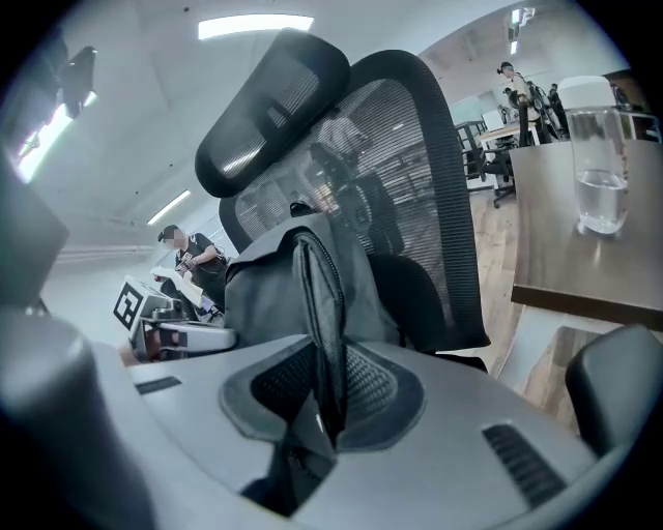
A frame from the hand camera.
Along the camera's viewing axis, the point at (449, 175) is 15.0cm out.
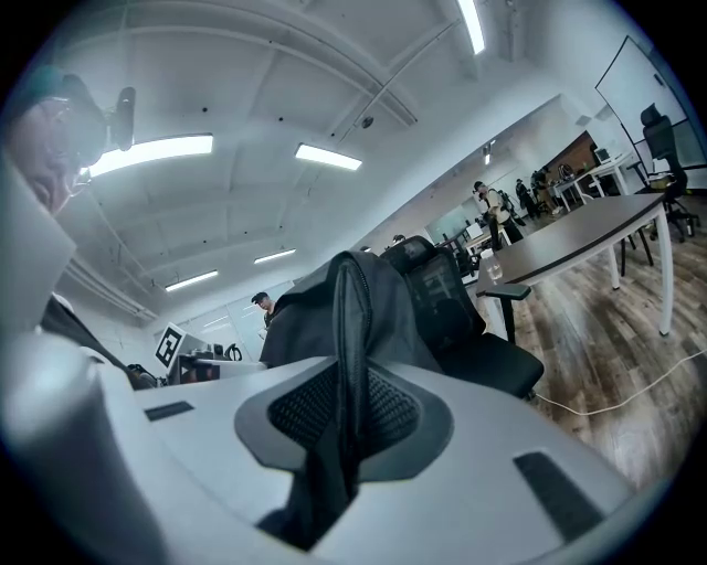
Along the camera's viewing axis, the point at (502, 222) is 217.6cm out.
